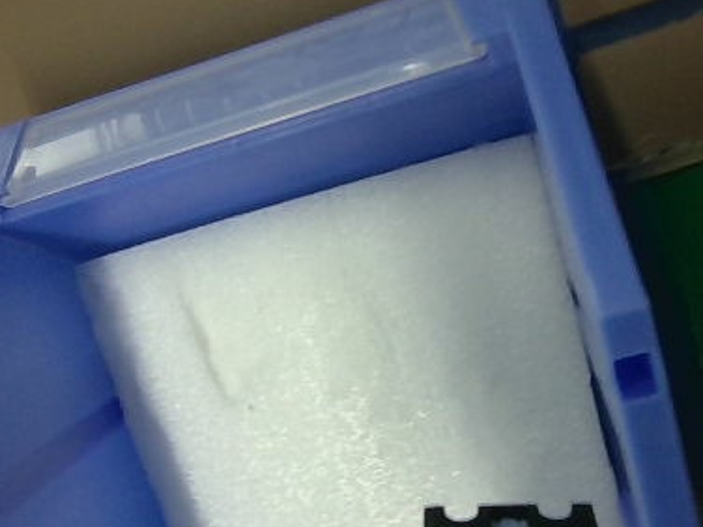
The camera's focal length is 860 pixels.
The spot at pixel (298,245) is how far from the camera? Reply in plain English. About 31 centimeters from the camera.
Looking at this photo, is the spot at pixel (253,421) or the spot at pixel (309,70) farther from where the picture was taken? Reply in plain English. the spot at pixel (253,421)
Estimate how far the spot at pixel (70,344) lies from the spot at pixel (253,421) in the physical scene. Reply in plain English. I get 7 centimeters.
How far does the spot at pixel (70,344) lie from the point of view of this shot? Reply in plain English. Depth: 31 centimeters.
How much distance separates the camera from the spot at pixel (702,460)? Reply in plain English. Around 26 centimeters.
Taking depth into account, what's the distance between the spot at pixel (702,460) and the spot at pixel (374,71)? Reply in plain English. About 15 centimeters apart.
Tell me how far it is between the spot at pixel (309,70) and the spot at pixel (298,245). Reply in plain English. Around 7 centimeters, point to point.
